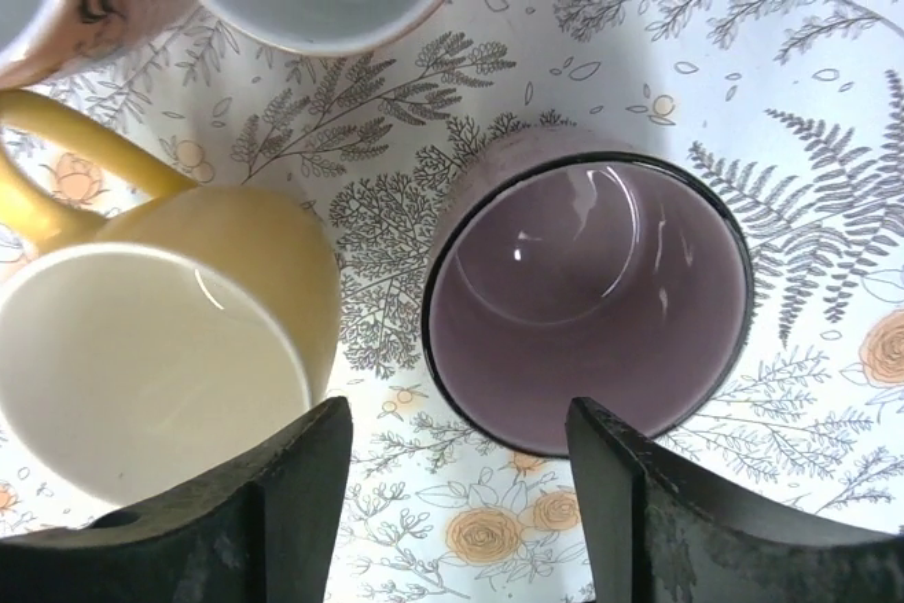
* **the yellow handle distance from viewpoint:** 136 millimetres.
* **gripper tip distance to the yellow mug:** 114 millimetres.
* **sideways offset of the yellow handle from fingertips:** Left 93 millimetres.
